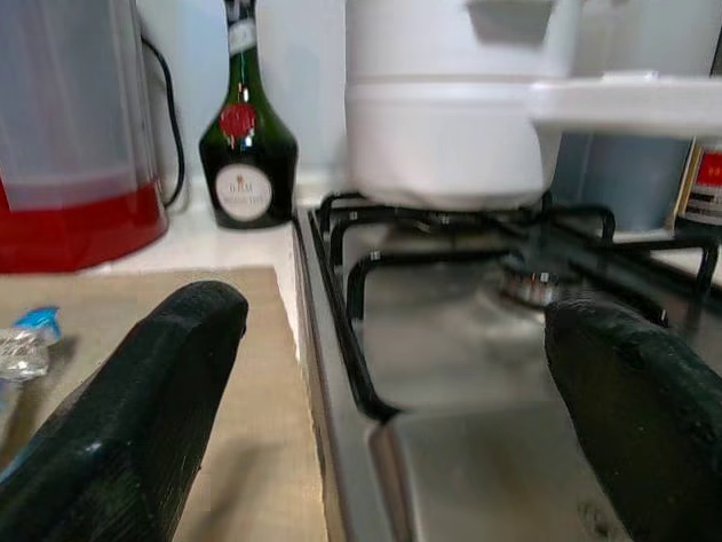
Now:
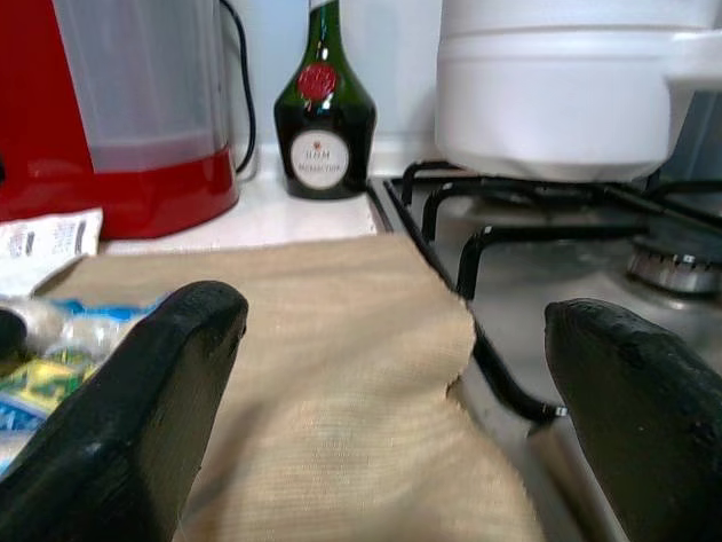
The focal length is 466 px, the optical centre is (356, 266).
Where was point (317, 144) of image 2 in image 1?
[240, 178]
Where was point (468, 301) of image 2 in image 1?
[359, 321]
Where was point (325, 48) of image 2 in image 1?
[246, 90]
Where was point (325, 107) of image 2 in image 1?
[247, 143]
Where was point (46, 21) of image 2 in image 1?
out of view
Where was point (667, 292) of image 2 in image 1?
[532, 307]
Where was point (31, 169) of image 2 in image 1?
out of view
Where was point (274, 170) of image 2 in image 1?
[205, 201]
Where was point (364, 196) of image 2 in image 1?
[289, 225]
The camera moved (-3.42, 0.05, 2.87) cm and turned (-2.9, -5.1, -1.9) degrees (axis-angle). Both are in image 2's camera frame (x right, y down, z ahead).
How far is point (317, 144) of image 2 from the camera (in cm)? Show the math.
Same point in image 1: (240, 178)
Lens distortion: small
Without the rotation = (240, 178) rotated by (2.9, 5.1, 1.9) degrees = (286, 152)
Disparity in x = 286 - 317 = -31 px
Pixels from centre = 286 - 356 = -70 px
Depth = (focal length * move right - pixels from centre * move ahead) / disparity = (466 * (-3.42) - (-70) * 2.87) / (-31) = (-1593.72 - (-200.9)) / (-31) = -1392.82 / (-31) = 44.9 cm
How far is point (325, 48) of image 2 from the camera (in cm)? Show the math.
Same point in image 1: (246, 90)
Lens distortion: small
Without the rotation = (246, 90) rotated by (2.9, 5.1, 1.9) degrees = (293, 63)
Disparity in x = 293 - 325 = -32 px
Pixels from centre = 293 - 356 = -63 px
Depth = (focal length * move right - pixels from centre * move ahead) / disparity = (466 * (-3.42) - (-63) * 2.87) / (-32) = (-1593.72 - (-180.81)) / (-32) = -1412.91 / (-32) = 44.2 cm
